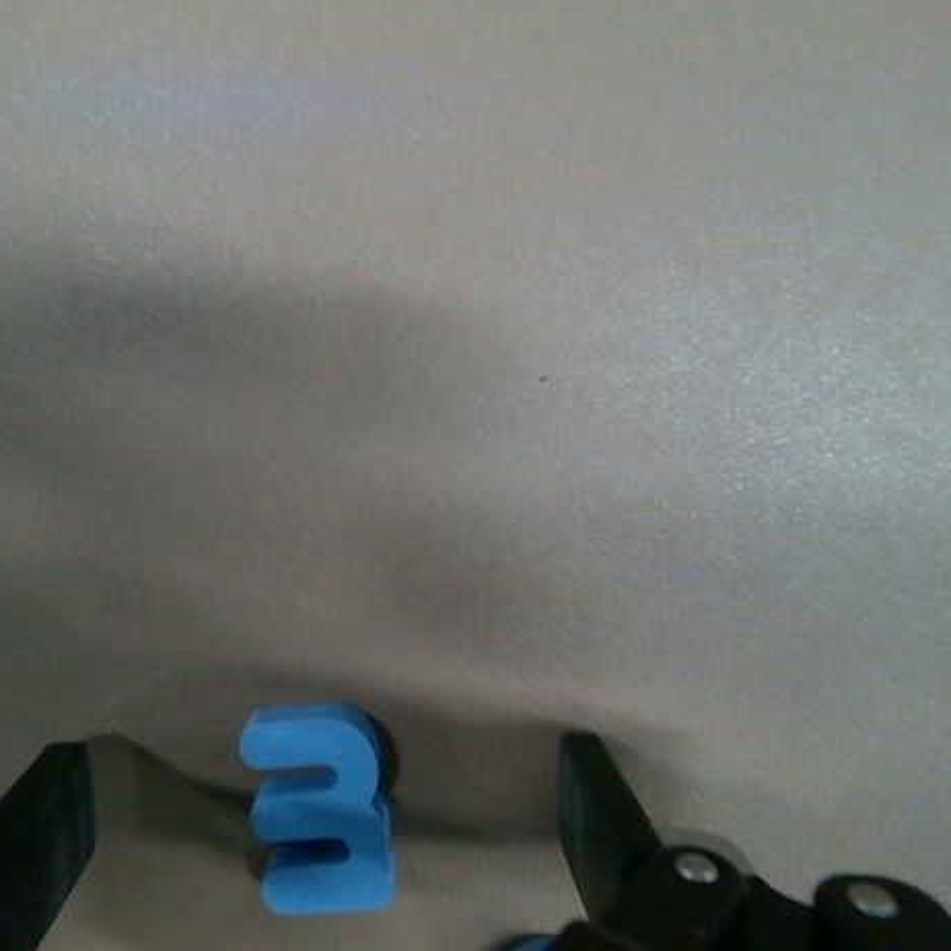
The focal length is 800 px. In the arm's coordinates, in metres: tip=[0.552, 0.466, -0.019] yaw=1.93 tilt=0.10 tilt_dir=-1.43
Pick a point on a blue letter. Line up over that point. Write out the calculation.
Blue letter: at (318, 812)
Where the gripper would land: (326, 750)
Offset right in the image ≈ 0.002 m
Offset up in the image ≈ -0.001 m
Image right, in the arm's axes = (cos(yaw), sin(yaw)) = (cos(1.93), sin(1.93)) = (-0.352, 0.936)
Image up, in the arm's axes = (-sin(yaw), cos(yaw)) = (-0.936, -0.352)
Move = offset right × image right + offset up × image up = 0.002 × (-0.352, 0.936) + (-0.001) × (-0.936, -0.352) = (0.000, 0.002) m
Goal = tip + move = (0.552, 0.466) + (0.000, 0.002) = (0.552, 0.468) m
Distance to move = √(0.000² + 0.002²) = 0.002 m
Lined up to begin with (within 0.02 m)? 0.002 < 0.02, so yes
